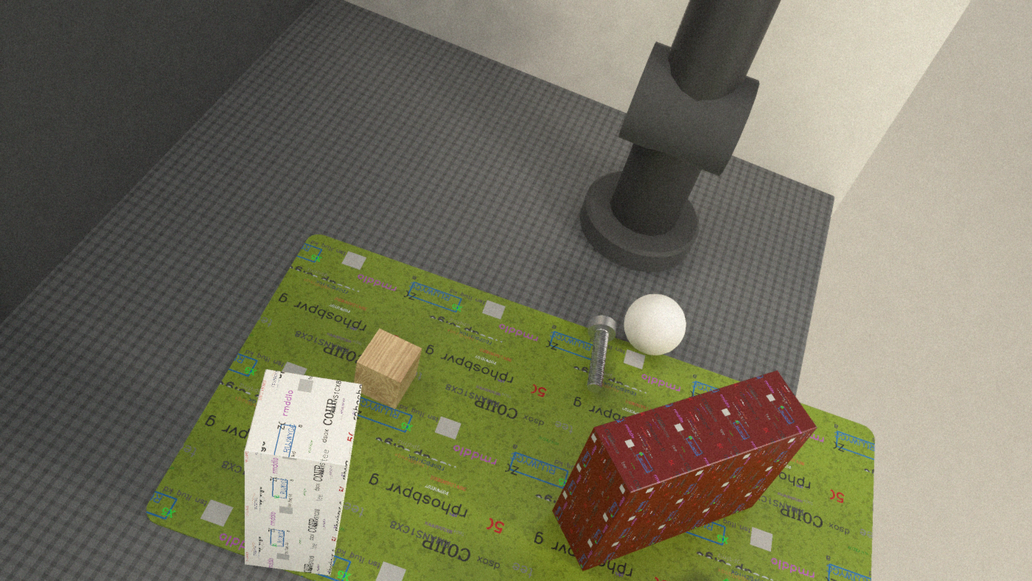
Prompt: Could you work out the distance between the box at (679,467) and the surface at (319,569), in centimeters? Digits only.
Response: 31.9

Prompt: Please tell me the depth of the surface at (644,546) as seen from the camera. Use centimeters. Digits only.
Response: 93.3

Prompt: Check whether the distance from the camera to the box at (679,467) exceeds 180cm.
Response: No

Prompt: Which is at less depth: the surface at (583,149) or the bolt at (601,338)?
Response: bolt at (601,338)

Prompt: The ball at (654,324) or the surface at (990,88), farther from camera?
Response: surface at (990,88)

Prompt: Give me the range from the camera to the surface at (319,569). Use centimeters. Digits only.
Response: 84.8

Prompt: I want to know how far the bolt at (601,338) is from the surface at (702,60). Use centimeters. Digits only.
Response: 30.5

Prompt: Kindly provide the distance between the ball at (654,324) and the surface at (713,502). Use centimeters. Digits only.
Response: 20.6

